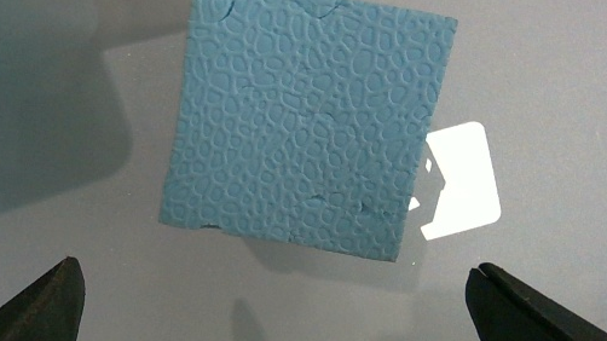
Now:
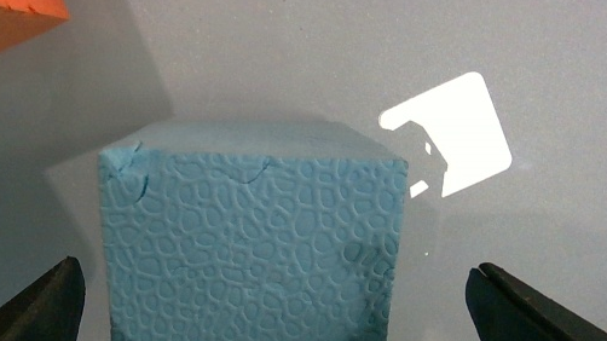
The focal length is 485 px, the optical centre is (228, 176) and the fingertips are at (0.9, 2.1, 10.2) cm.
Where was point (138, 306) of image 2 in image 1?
[203, 117]
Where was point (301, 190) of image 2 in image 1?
[364, 31]
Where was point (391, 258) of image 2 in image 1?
[430, 105]
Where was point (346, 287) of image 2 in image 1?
[387, 126]
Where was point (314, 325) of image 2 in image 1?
[354, 159]
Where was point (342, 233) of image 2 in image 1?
[392, 76]
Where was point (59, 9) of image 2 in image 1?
out of view
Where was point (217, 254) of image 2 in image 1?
[281, 79]
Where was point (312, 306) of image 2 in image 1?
[355, 140]
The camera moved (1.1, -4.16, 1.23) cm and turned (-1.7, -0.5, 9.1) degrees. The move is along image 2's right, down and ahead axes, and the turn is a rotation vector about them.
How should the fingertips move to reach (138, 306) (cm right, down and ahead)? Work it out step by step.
In image 1: (203, 117)
Lens distortion: small
Without the rotation = (203, 117) rotated by (1.7, 0.5, -9.1) degrees = (197, 107)
Shift in y = 107 − 306 = -199 px
Pixels from centre = 107 − 176 = -69 px
Depth = (focal length × move down − pixels from centre × move ahead) / shift = (485 × (-4.16) − (-69) × 1.23) / (-199) = (-2017.6 − (-84.87)) / (-199) = -1932.73 / (-199) = 9.7 cm
Right of the camera = (x − centre x) × depth / focal length = (138 − 228) × 9.7 / 485 = -1.8 cm
Down from the camera = (y − centre y) × depth / focal length = (306 − 176) × 9.7 / 485 = 2.6 cm
Offset = (right, down, depth) − fingertips = (-1.8, 2.6, 9.7) − (0.9, 2.1, 10.2) = (-2.7, 0.5, -0.5) cm
Between the fingers? maybe
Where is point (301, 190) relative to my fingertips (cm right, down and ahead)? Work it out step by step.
In image 1: (364, 31)
Lens distortion: small
Without the rotation = (364, 31) rotated by (1.7, 0.5, -9.1) degrees = (344, -5)
Shift in y = -5 − 190 = -195 px
Pixels from centre = -5 − 176 = -181 px
Depth = (focal length × move down − pixels from centre × move ahead) / shift = (485 × (-4.16) − (-181) × 1.23) / (-195) = (-2017.6 − (-222.63)) / (-195) = -1794.97 / (-195) = 9.2 cm
Right of the camera = (x − centre x) × depth / focal length = (301 − 228) × 9.2 / 485 = 1.4 cm
Down from the camera = (y − centre y) × depth / focal length = (190 − 176) × 9.2 / 485 = 0.3 cm
Offset = (right, down, depth) − fingertips = (1.4, 0.3, 9.2) − (0.9, 2.1, 10.2) = (0.5, -1.8, -1.0) cm
Between the fingers? no
